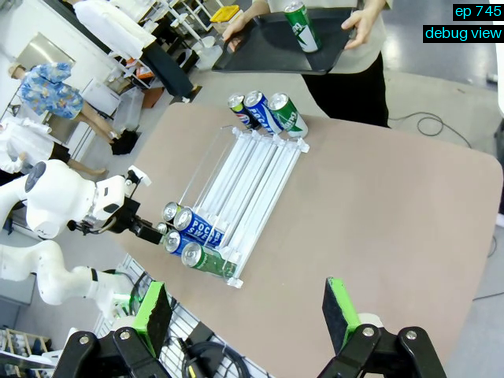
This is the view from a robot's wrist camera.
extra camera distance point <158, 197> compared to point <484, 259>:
53.6 cm.
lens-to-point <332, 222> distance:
58.5 cm.
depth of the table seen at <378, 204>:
54.7 cm.
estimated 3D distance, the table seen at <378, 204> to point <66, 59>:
408.4 cm.
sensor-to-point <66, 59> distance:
294.8 cm.
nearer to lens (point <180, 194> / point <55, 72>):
Point <180, 194>.
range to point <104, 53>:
332.2 cm.
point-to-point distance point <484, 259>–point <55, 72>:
294.1 cm.
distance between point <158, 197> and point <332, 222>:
59.6 cm.
